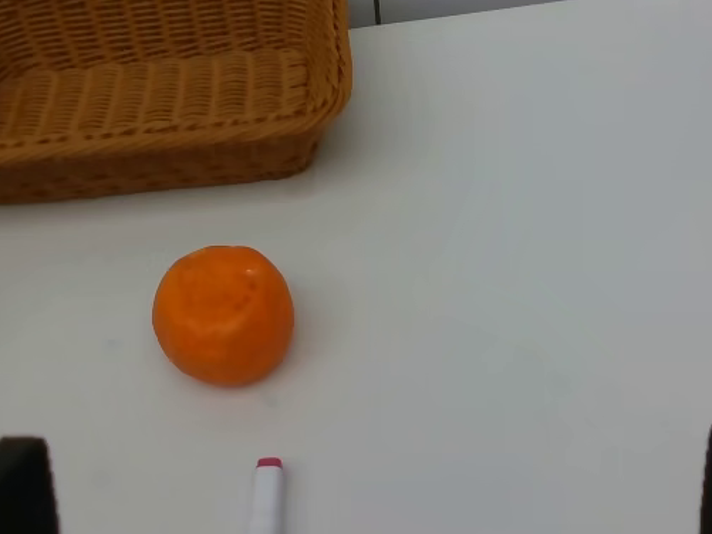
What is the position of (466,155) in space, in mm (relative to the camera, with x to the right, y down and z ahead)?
(72, -73, 557)

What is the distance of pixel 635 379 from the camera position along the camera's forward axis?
0.433 meters

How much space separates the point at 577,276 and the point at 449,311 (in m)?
0.075

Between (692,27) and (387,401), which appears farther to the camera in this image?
(692,27)

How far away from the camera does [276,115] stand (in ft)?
1.586

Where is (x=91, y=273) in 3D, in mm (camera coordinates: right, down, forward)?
(-161, 4, 522)

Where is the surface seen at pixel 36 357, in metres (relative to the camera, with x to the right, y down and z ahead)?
(-0.179, 0.051, 0.483)

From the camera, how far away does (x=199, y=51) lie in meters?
0.658

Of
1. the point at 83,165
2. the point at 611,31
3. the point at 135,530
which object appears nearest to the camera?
the point at 135,530

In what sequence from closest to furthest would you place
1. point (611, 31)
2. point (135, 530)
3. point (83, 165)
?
point (135, 530) → point (83, 165) → point (611, 31)

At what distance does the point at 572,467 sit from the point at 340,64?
0.876ft

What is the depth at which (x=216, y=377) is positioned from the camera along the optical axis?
433 millimetres

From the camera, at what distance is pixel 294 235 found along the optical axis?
525 millimetres

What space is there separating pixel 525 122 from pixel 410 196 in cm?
10.0

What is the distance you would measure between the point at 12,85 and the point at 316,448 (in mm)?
408

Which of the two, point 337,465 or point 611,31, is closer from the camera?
point 337,465

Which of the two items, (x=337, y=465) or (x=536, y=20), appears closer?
(x=337, y=465)

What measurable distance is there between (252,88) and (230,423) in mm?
281

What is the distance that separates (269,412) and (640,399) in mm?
185

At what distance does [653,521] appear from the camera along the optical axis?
0.385 metres

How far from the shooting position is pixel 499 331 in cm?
46.1

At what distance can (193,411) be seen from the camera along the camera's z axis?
1.472 feet

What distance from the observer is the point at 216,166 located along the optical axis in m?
0.534
